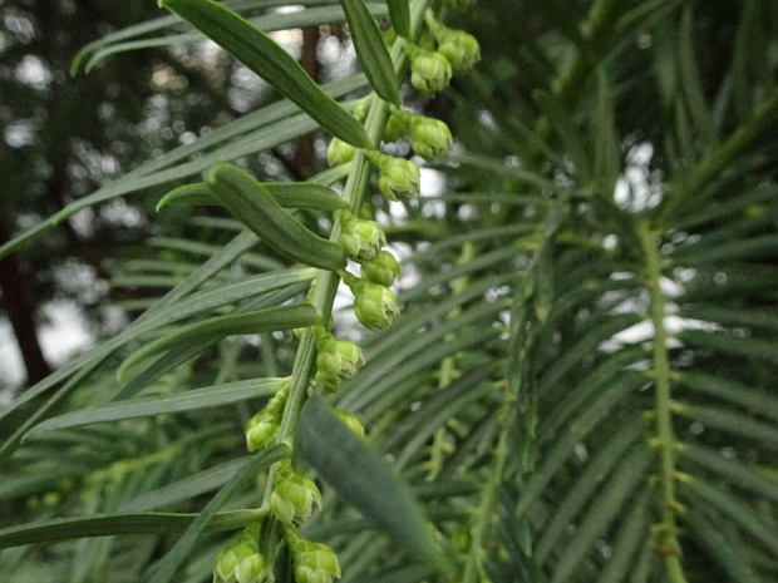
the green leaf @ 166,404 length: 34 mm.
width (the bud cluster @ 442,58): 10 mm.
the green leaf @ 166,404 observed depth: 140 mm.
